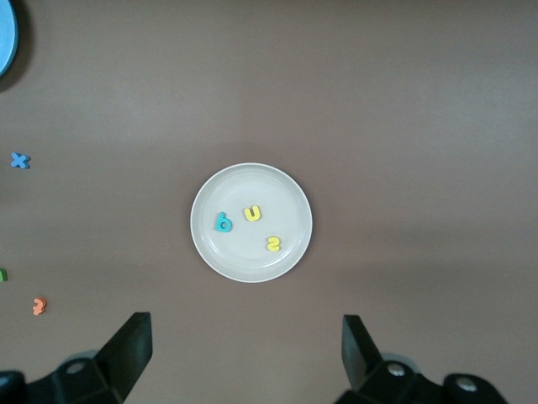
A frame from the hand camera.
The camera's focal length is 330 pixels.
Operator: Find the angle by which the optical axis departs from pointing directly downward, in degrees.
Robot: 9°
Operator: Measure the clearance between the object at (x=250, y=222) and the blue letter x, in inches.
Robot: 11.4 in
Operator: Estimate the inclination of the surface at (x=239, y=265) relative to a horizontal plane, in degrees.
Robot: 20°
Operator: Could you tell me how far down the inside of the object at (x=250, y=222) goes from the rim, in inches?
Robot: 0.6 in
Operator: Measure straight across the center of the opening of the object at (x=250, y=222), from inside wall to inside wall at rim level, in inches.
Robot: 7.4 in
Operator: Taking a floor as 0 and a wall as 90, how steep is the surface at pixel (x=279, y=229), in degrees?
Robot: 1°
